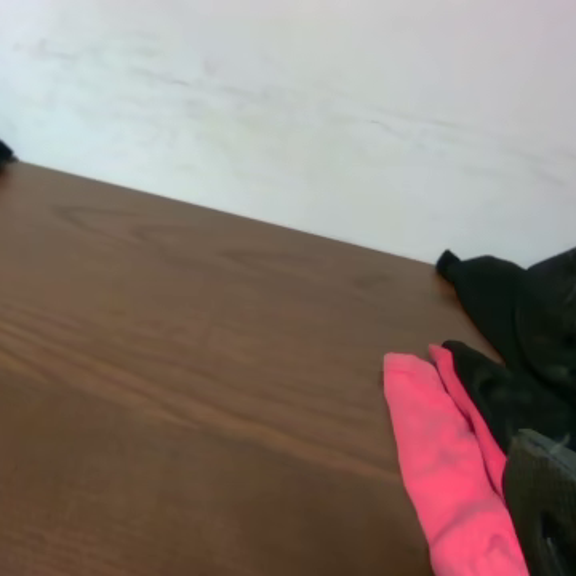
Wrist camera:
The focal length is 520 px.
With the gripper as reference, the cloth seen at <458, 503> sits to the right.
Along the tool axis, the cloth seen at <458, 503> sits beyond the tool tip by 6.0 inches.
